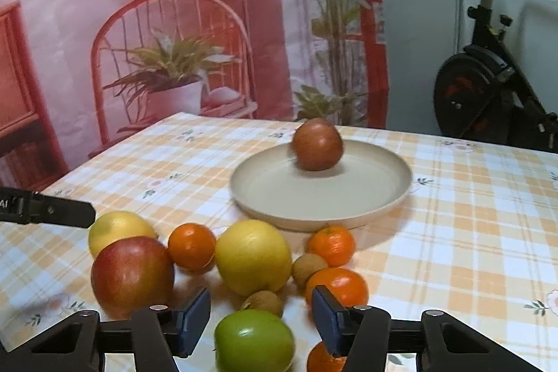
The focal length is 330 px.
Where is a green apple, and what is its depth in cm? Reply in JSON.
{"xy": [254, 346], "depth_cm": 15.3}
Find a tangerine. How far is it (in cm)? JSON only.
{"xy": [325, 366], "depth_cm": 15.9}
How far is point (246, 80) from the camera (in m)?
0.838
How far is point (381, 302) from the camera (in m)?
0.223
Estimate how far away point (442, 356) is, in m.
0.063
